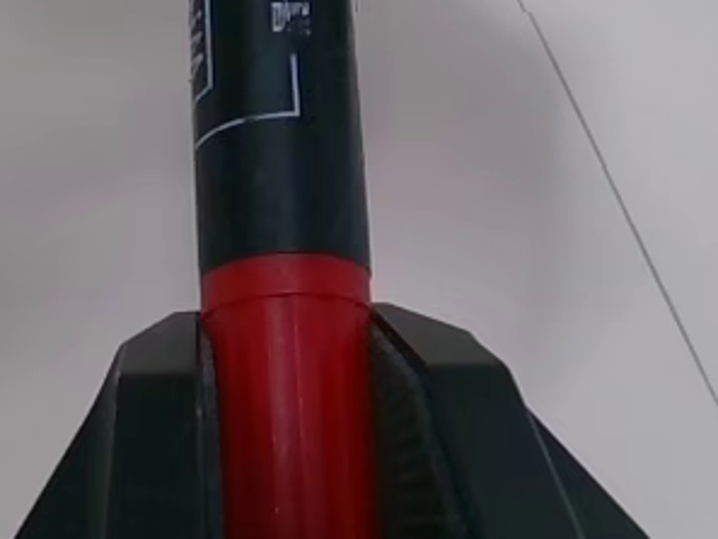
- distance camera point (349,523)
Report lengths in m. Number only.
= 0.085
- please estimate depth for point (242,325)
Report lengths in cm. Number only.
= 9.0
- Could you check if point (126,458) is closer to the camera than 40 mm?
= No.
